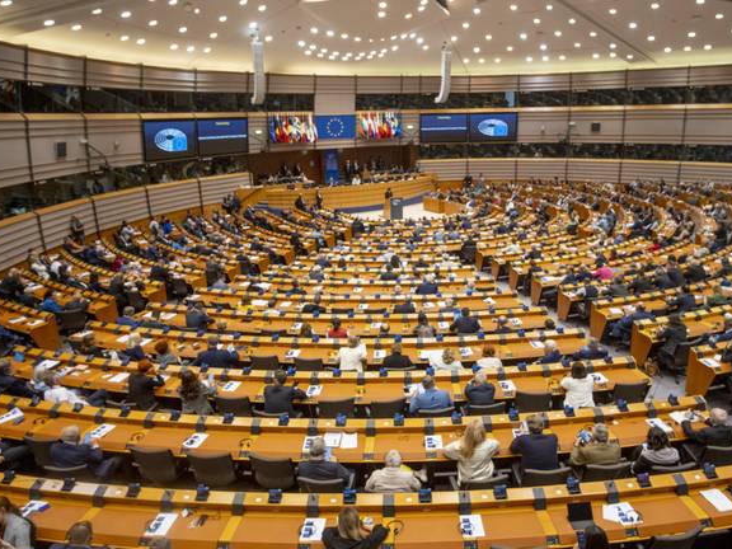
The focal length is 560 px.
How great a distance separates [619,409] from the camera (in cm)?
770

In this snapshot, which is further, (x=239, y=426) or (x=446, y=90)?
(x=446, y=90)

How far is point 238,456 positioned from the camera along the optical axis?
7302 millimetres

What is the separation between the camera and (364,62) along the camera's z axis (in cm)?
3559

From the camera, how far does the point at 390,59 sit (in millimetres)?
34268

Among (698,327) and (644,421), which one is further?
(698,327)

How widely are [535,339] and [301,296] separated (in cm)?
652

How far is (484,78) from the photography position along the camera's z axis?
128ft

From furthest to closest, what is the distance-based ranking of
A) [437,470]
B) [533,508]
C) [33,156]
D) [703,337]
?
[33,156], [703,337], [437,470], [533,508]

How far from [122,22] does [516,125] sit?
2709 centimetres

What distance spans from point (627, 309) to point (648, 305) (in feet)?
2.20

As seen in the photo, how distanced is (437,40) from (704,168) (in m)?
18.2

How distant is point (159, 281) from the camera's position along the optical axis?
57.5 feet

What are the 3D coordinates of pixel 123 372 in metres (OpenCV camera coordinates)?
(-4.22, 1.73, 10.18)

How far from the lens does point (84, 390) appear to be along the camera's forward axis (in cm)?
987

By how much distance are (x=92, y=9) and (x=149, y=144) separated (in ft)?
38.5

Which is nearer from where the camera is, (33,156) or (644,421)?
(644,421)

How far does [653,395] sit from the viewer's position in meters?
10.3

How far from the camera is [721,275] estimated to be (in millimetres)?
14793

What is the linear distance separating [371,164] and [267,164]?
7.69 metres

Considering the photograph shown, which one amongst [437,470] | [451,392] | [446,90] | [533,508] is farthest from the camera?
[446,90]

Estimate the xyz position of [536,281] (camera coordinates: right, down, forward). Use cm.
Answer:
(495, 20, 1582)

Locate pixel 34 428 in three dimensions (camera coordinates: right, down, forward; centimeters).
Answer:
(-462, 217, 824)
